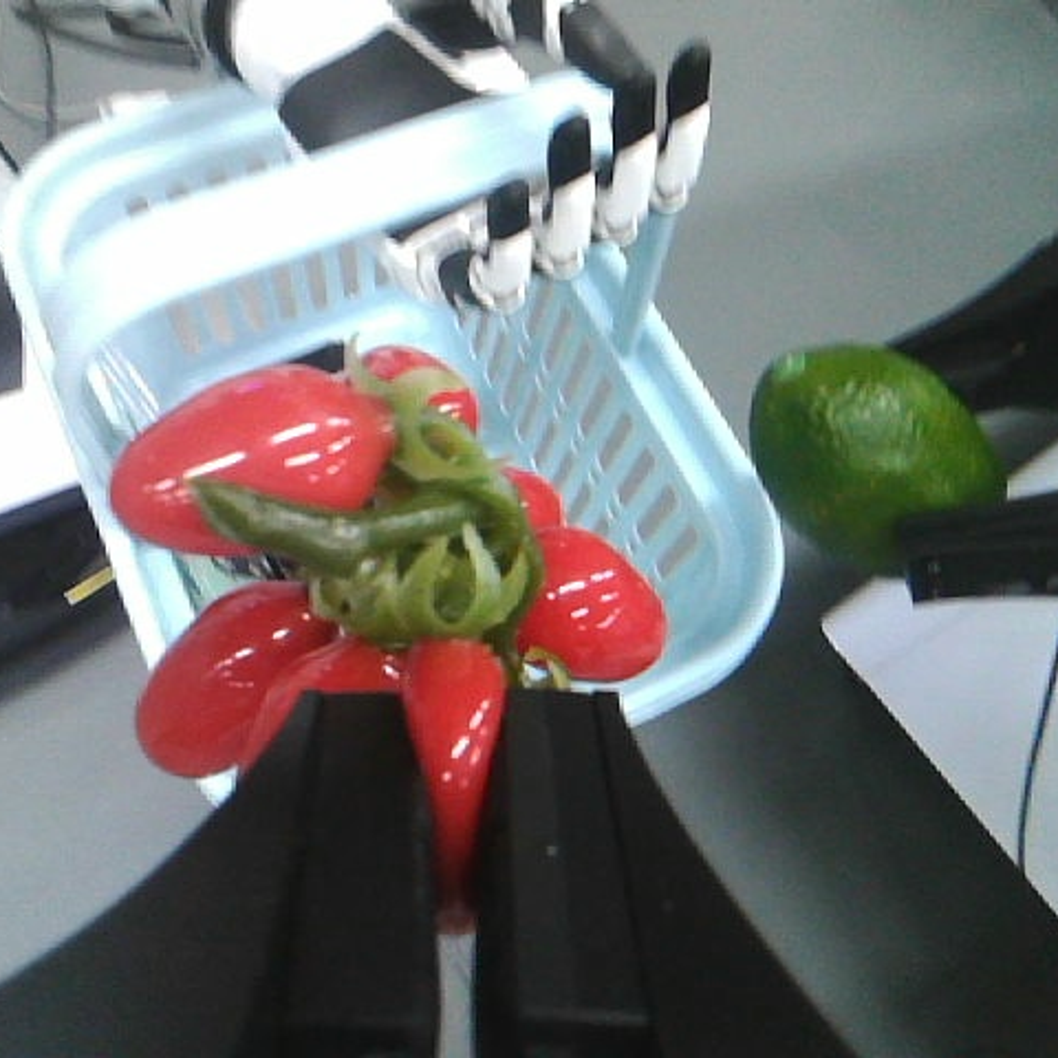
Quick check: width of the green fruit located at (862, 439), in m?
roughly 0.061 meters
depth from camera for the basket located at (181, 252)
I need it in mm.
roughly 311 millimeters
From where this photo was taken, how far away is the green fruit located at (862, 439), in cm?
roughly 30.9 centimeters
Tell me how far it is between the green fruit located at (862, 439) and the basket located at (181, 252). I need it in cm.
roughly 20.1 centimeters
